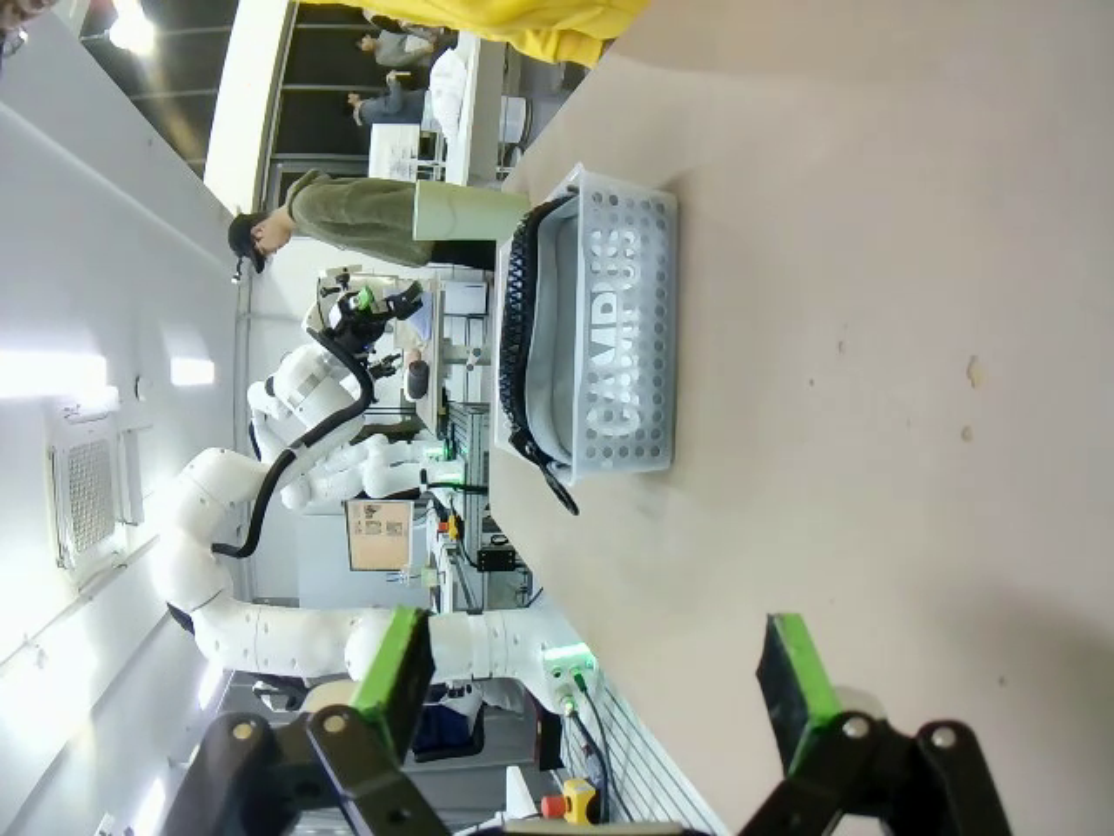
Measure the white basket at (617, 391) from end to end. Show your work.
Physical size ≈ 19.8 cm
Edges: (607, 178), (607, 471)
Size in pixels = 471 - 178 = 293 px
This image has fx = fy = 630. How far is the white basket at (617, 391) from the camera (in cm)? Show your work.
Depth = focal length × physical size / size in pixels = 630 × 19.8 / 293 = 42.6 cm
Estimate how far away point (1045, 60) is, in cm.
14.0
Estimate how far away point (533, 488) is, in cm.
82.5
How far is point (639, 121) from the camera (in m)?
0.485
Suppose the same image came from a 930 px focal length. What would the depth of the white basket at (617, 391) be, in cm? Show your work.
Depth = focal length × physical size / size in pixels = 930 × 19.8 / 293 = 62.8 cm
